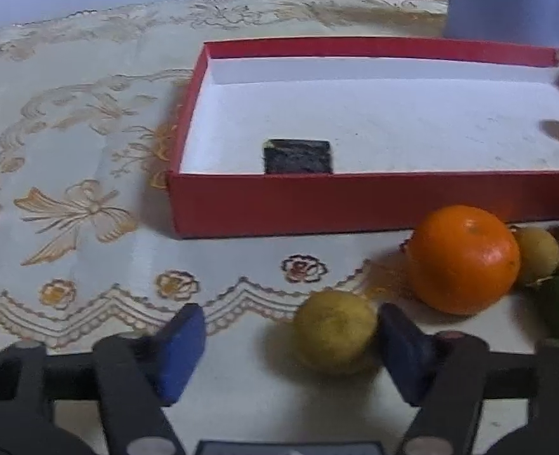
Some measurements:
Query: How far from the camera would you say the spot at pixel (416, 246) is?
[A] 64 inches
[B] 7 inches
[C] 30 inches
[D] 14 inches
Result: B
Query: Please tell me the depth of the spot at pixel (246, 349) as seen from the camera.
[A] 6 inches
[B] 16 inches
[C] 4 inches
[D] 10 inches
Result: A
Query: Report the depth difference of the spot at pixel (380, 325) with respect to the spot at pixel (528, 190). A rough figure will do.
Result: -2 inches
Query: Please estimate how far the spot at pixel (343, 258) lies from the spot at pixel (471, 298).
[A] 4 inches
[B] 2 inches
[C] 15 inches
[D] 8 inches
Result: B
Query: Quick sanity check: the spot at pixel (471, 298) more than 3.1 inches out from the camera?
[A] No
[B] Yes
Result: B
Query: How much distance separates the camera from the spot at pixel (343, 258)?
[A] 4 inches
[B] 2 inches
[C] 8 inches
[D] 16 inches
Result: C
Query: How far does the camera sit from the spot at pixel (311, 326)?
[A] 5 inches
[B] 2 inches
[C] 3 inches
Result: A
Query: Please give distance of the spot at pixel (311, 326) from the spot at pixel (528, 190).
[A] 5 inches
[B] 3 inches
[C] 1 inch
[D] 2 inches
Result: A
